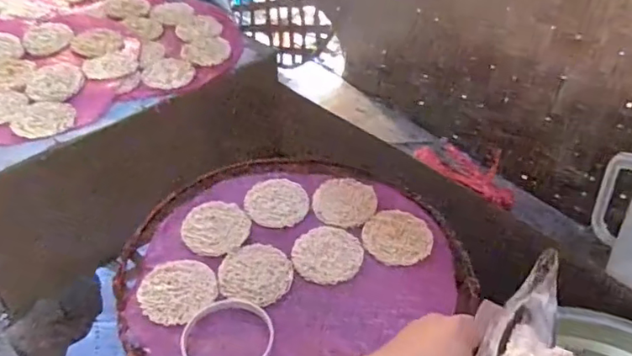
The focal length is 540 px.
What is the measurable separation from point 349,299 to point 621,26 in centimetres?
46.7

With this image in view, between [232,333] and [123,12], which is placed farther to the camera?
[123,12]

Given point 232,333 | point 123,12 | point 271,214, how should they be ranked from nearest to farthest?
1. point 232,333
2. point 271,214
3. point 123,12

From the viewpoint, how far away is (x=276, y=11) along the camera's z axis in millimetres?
1144

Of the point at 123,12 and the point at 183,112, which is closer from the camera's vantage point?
the point at 183,112

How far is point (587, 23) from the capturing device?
0.70 meters

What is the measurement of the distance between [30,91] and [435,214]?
605mm

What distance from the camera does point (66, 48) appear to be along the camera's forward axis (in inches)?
34.98

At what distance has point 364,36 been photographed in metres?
1.06

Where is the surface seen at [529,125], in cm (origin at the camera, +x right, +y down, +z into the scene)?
(32.9, -8.0, 84.1)

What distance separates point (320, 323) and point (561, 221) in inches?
18.78

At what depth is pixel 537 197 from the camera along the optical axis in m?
0.89

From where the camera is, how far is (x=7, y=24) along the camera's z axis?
936mm

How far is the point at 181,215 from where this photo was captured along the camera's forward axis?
2.187 feet

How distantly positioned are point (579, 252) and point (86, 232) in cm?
72.8

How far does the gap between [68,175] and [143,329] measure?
12.46 inches

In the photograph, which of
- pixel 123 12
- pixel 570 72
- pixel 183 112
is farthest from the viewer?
pixel 123 12

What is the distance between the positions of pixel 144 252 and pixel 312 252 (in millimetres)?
195

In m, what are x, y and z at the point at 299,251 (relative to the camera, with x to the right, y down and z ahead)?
(-0.019, 0.083, 0.620)

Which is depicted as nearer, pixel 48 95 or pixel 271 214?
pixel 271 214

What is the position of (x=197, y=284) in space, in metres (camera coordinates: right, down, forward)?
(-0.128, 0.114, 0.582)

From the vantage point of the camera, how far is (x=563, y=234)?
81.5cm

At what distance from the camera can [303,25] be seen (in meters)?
1.07
